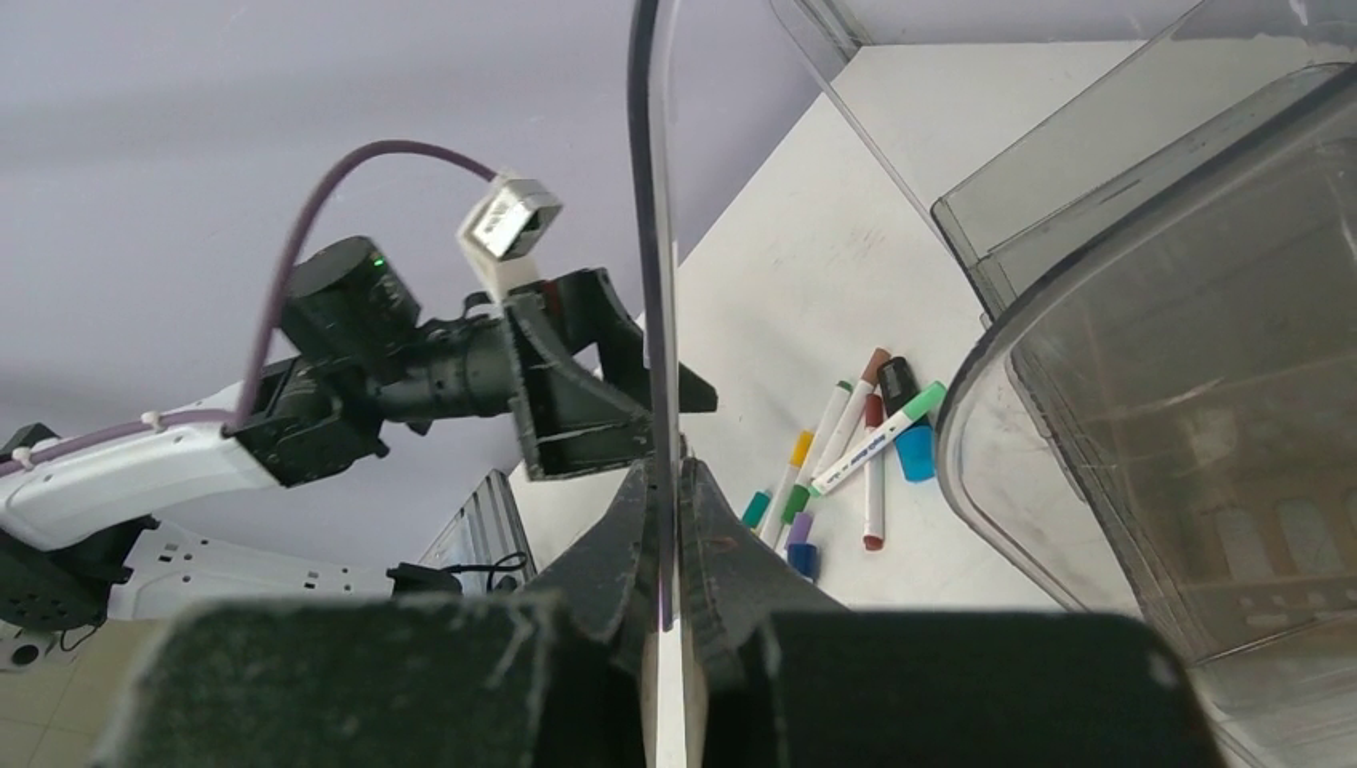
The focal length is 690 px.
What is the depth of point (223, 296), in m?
0.73
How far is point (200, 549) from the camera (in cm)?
54.1
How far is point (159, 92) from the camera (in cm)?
63.3
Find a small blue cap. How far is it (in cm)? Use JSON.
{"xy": [916, 439], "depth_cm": 46.7}
